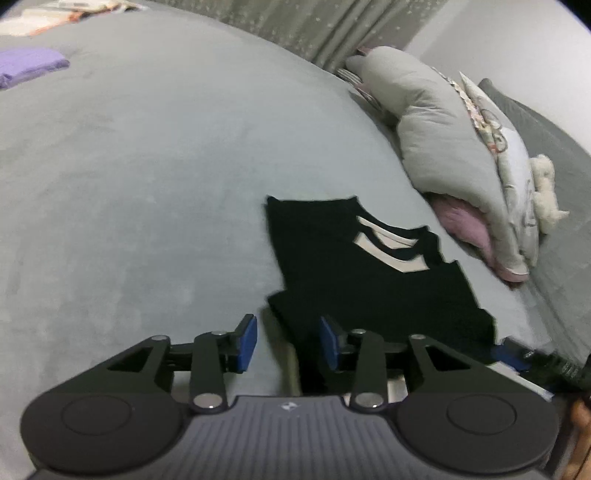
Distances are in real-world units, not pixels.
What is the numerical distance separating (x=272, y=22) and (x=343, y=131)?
5.813 feet

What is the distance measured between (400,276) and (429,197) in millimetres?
429

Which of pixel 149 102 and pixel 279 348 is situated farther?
pixel 149 102

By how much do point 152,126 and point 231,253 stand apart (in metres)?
0.183

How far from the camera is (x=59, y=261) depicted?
133 mm

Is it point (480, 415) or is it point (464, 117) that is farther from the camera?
point (464, 117)

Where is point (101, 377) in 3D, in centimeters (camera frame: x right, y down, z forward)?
(-5.3, 3.4, 5.8)

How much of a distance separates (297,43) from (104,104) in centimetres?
209.8

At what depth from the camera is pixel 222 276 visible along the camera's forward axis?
198 millimetres

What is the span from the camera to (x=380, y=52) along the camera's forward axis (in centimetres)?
81.6

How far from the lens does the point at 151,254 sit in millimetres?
175

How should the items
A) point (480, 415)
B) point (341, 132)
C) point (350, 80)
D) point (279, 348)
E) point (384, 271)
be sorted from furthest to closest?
point (350, 80)
point (341, 132)
point (384, 271)
point (279, 348)
point (480, 415)

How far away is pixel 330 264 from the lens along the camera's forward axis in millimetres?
254

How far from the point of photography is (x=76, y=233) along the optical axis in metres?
0.149

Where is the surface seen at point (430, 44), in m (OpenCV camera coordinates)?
(1.245, -1.878, 1.638)

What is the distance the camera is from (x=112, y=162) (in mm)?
198

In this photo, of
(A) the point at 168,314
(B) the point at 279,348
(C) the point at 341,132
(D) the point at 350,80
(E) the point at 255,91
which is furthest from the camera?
(D) the point at 350,80

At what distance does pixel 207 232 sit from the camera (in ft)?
0.701

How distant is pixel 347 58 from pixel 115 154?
2318 mm

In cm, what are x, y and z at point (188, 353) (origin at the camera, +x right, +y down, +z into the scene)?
(-3.7, 3.6, 9.2)

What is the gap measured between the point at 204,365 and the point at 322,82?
39.91 inches

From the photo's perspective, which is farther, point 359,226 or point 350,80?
point 350,80

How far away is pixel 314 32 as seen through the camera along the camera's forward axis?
1613 mm
